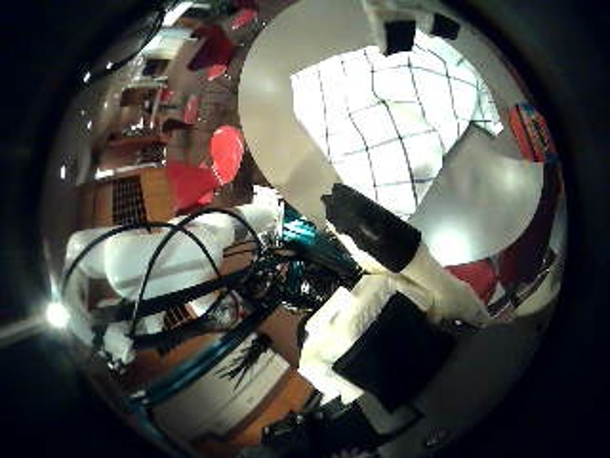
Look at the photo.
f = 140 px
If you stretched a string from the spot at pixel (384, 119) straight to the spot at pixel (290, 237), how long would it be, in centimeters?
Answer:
41.7 centimeters
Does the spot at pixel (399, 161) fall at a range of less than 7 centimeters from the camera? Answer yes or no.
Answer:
No
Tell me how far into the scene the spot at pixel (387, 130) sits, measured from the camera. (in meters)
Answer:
0.155 meters
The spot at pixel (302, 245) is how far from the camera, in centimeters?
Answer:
47.9 centimeters
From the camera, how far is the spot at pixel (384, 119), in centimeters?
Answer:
15.0 centimeters
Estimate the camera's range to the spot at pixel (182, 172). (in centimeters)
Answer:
80.4 centimeters
